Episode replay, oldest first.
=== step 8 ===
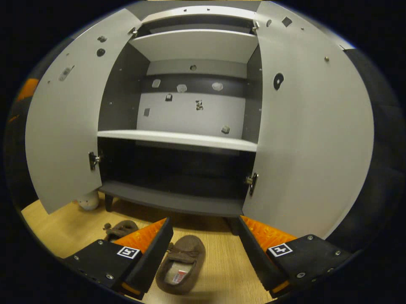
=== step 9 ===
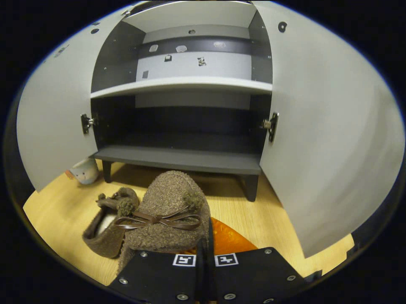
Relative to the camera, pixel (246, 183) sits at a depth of 34.3 cm.
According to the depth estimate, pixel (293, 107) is 16.2 cm from the camera.
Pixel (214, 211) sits 31.4 cm from the camera.
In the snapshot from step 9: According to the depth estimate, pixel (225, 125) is 55.4 cm from the camera.
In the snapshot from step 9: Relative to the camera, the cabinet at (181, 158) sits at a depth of 32.3 cm.
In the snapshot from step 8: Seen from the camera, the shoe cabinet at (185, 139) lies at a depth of 31.9 cm.
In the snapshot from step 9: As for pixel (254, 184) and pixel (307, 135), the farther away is pixel (254, 184).
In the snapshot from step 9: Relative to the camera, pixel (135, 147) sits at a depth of 38.1 cm.
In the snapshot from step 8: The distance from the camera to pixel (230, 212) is 32.9 cm.
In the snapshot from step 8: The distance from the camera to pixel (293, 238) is 6.9 cm.
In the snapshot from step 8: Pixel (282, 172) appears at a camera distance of 19.1 cm.
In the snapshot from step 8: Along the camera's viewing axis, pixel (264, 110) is 27.8 cm out.
